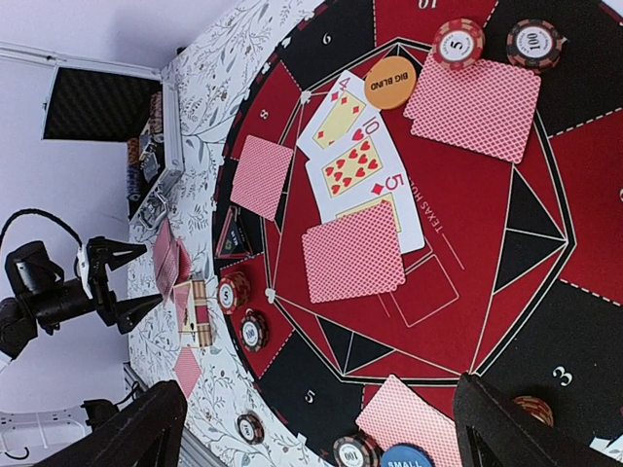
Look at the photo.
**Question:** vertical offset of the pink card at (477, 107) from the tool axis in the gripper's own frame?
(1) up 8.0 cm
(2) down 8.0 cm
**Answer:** 1

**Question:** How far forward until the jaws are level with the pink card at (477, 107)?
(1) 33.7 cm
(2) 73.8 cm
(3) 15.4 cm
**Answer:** 3

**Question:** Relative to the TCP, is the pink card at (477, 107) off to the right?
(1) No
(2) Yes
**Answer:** 2

